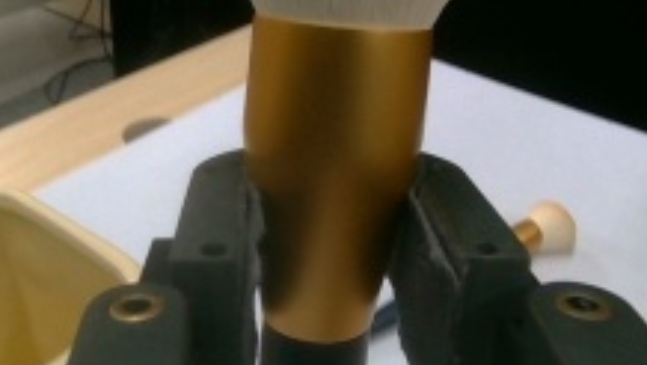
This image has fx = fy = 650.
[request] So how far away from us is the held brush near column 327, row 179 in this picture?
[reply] 3.2 in
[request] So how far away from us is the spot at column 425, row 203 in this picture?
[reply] 3.4 in
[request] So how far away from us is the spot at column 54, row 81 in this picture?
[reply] 72.2 in
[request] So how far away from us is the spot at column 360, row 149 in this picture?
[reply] 3.2 in
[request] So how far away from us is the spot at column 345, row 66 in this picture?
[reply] 3.2 in
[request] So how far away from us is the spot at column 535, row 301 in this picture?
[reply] 2.9 in
